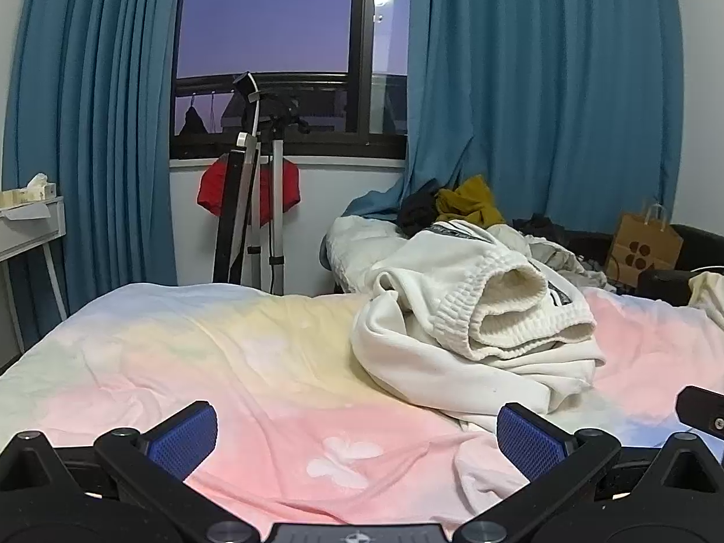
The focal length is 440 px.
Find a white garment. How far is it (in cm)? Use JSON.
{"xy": [465, 294], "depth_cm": 45.4}
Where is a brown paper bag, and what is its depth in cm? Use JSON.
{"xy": [646, 241], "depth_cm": 154.5}
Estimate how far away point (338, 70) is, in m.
1.864
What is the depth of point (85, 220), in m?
1.724
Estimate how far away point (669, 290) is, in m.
1.071
